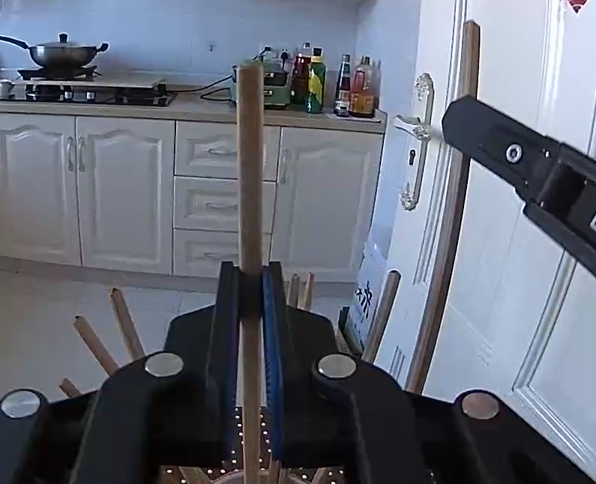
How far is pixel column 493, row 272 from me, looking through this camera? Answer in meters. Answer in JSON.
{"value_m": 0.60}

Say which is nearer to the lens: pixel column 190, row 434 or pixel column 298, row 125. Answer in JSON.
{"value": "pixel column 190, row 434"}

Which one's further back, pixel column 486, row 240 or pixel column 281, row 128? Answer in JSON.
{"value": "pixel column 281, row 128"}

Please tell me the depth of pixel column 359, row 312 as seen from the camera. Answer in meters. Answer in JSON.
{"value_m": 1.36}

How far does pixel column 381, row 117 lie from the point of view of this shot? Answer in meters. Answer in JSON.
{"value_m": 1.67}

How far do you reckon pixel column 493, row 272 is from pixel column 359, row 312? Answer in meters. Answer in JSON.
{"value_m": 0.78}

